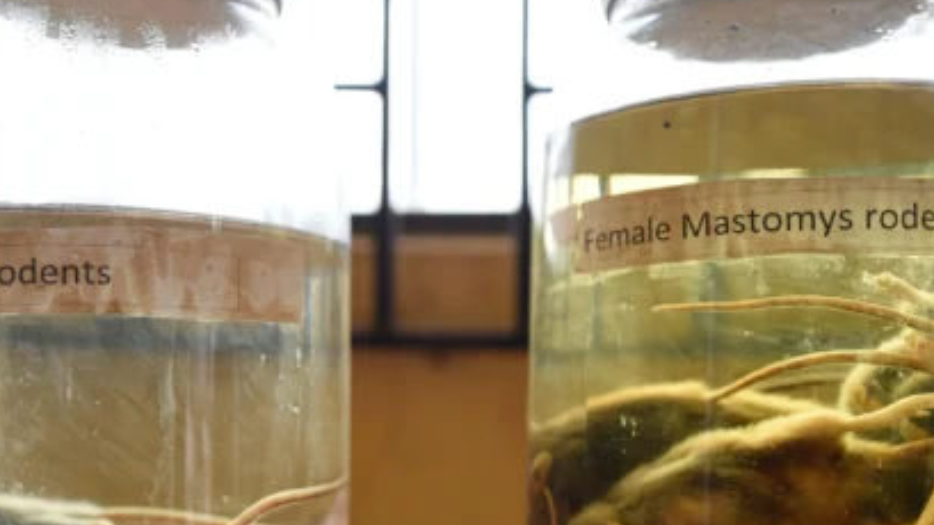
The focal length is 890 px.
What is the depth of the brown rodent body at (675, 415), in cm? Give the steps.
Opposite edges: (559, 517), (809, 401)
Actual size ≈ 7.9 cm
Size in pixels = √((809 − 559)² + (517 − 401)²) = 276 px
Depth = focal length × actual size ÷ size in pixels = 890 × 7.9 ÷ 276 = 25.5 cm
